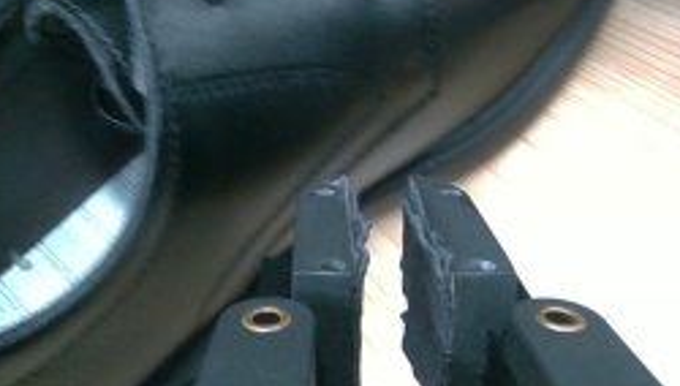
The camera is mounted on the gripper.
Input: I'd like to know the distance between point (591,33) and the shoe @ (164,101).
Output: About 0.156 m.
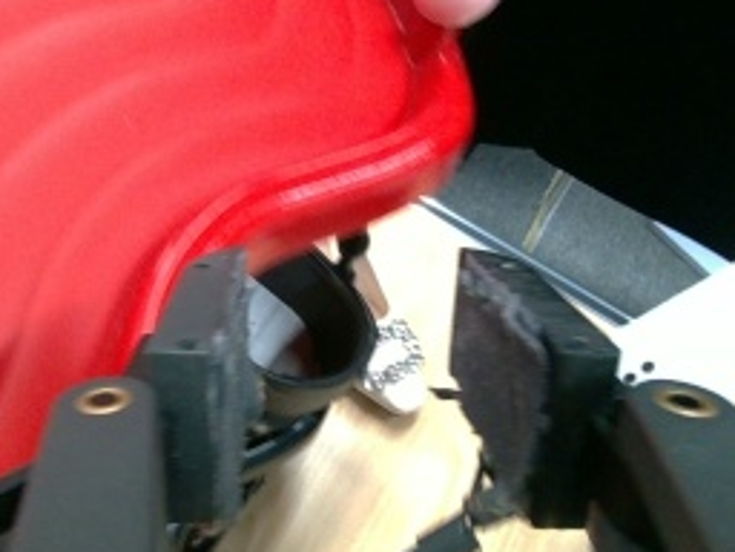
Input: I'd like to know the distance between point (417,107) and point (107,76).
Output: About 0.096 m.
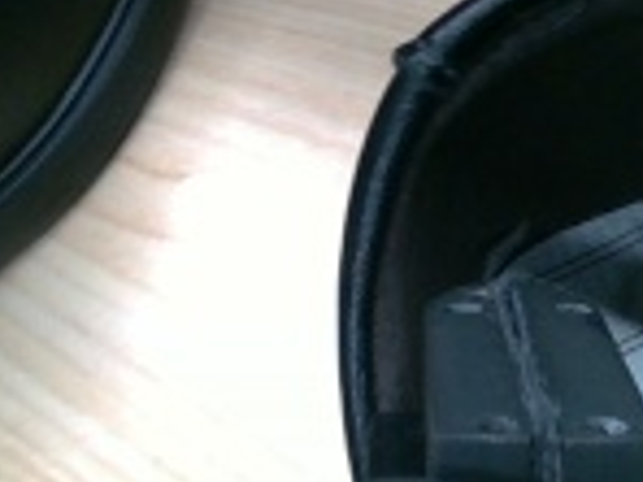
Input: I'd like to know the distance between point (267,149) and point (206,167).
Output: About 0.016 m.
